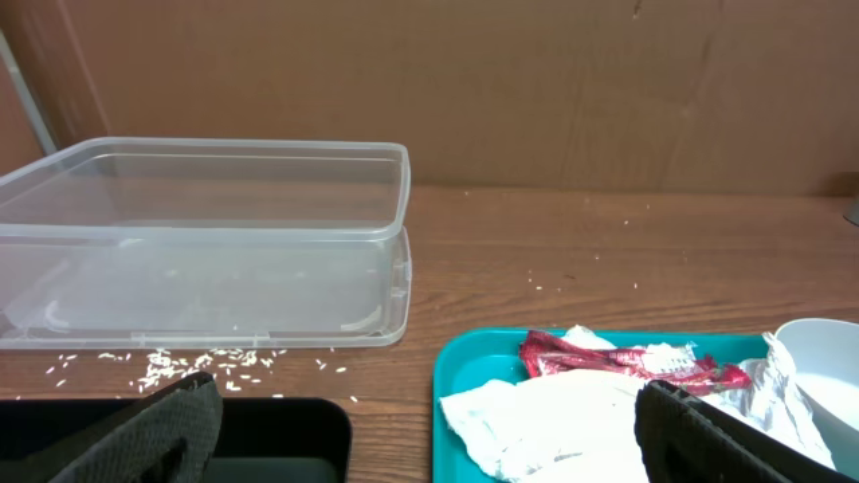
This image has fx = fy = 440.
Find: distance between gripper tips and the small bowl located at 819,340.
Answer:
35.2 centimetres
